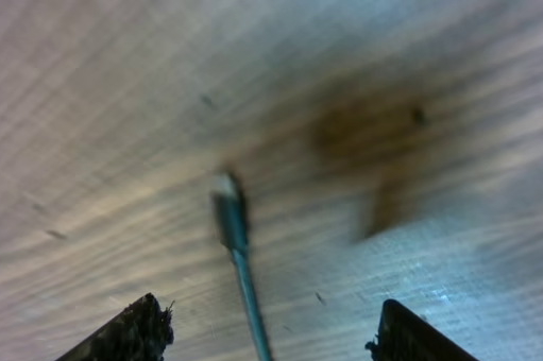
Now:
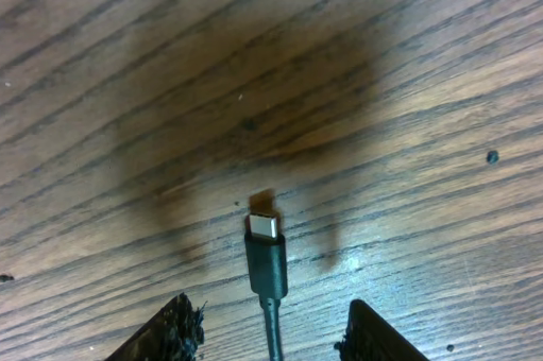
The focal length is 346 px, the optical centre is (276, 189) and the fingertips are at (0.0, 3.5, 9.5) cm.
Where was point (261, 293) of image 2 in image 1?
[227, 245]
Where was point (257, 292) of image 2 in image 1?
[224, 244]
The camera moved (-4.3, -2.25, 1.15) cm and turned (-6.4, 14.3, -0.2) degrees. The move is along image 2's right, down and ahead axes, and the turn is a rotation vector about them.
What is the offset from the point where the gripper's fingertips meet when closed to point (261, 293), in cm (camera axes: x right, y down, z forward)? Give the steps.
Same point in image 1: (227, 245)
Lens distortion: small
With the camera's turn undone = (227, 245) rotated by (6.4, -14.3, 0.2) degrees = (135, 208)
Parallax in x = 135 - 261 = -126 px
Pixels from centre = 135 - 276 = -141 px
Depth = (focal length * move right - pixels from centre * move ahead) / parallax = (346 * (-4.3) - (-141) * 1.15) / (-126) = (-1487.8 - (-162.15)) / (-126) = -1325.65 / (-126) = 10.5 cm
Right of the camera = (x - centre x) * depth / focal length = (261 - 276) * 10.5 / 346 = -0.5 cm
Down from the camera = (y - centre y) * depth / focal length = (293 - 189) * 10.5 / 346 = 3.2 cm
Offset = (right, down, depth) - fingertips = (-0.5, 3.2, 10.5) - (0.0, 3.5, 9.5) = (-0.5, -0.3, 1.0) cm
Between the fingers? maybe
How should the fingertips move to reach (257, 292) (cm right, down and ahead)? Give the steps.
Same point in image 1: (224, 244)
Lens distortion: small
With the camera's turn undone = (224, 244) rotated by (6.4, -14.3, 0.2) degrees = (131, 207)
Parallax in x = 131 - 257 = -126 px
Pixels from centre = 131 - 276 = -145 px
Depth = (focal length * move right - pixels from centre * move ahead) / parallax = (346 * (-4.3) - (-145) * 1.15) / (-126) = (-1487.8 - (-166.75)) / (-126) = -1321.05 / (-126) = 10.5 cm
Right of the camera = (x - centre x) * depth / focal length = (257 - 276) * 10.5 / 346 = -0.6 cm
Down from the camera = (y - centre y) * depth / focal length = (292 - 189) * 10.5 / 346 = 3.1 cm
Offset = (right, down, depth) - fingertips = (-0.6, 3.1, 10.5) - (0.0, 3.5, 9.5) = (-0.6, -0.4, 1.0) cm
Between the fingers? maybe
